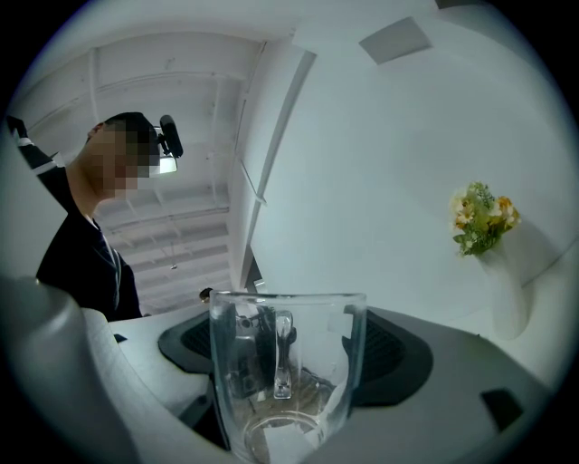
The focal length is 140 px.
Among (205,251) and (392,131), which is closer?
(392,131)

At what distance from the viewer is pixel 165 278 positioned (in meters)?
4.31

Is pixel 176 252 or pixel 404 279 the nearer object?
pixel 404 279

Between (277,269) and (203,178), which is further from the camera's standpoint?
(203,178)

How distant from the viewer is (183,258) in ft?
13.41

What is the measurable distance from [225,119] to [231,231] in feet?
8.14

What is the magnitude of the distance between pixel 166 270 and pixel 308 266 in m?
5.88

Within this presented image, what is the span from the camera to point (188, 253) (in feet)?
13.65

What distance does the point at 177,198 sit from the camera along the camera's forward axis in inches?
86.61

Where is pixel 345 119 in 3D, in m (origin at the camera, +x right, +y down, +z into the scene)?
(0.248, -0.515, 0.481)

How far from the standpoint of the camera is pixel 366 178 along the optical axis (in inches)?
18.94

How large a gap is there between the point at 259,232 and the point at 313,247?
98.6 cm

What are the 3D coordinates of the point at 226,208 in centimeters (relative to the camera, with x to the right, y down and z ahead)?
(-142.6, -57.0, 290.0)

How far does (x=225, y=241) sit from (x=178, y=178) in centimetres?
298.7

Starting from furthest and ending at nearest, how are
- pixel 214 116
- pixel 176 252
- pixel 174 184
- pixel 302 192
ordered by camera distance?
pixel 176 252 > pixel 174 184 > pixel 214 116 > pixel 302 192

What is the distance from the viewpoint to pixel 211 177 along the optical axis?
2057mm

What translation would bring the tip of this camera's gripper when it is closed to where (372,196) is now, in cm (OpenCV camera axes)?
(33.1, -20.2, 37.4)

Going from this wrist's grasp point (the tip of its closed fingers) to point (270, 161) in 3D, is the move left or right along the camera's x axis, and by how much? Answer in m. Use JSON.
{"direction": "left", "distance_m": 0.152}

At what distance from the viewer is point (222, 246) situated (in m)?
4.92

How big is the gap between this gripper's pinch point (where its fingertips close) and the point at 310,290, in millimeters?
930

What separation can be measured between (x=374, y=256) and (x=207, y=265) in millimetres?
6070

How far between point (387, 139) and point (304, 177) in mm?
499

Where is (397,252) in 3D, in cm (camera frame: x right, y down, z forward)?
(39.9, 6.7, 42.8)

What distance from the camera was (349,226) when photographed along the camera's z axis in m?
0.60

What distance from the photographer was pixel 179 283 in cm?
500.0

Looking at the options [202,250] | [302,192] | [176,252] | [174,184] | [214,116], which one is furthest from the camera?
[202,250]

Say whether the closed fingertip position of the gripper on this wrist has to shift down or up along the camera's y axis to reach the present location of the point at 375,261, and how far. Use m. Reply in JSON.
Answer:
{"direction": "down", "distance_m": 0.061}
